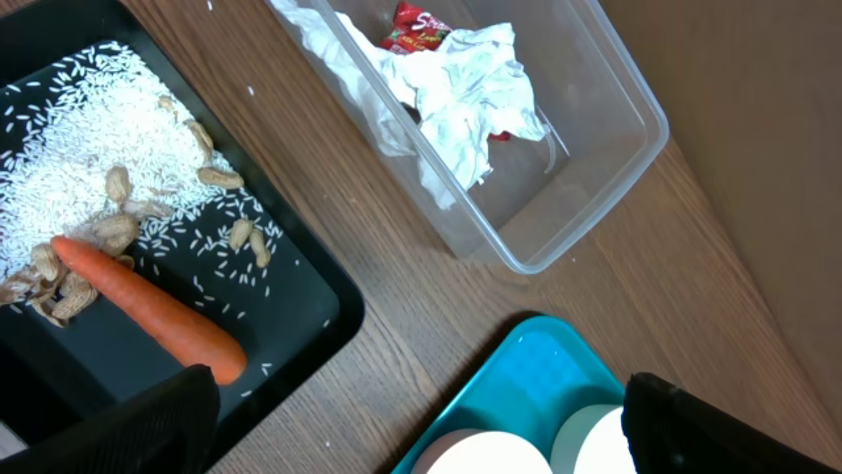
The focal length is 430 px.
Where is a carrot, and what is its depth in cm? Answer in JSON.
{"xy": [191, 337], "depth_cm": 26.4}
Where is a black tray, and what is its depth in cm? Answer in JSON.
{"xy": [74, 369], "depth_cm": 26.3}
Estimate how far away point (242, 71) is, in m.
0.318
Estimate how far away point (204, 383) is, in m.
0.090
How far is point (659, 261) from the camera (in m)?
0.453
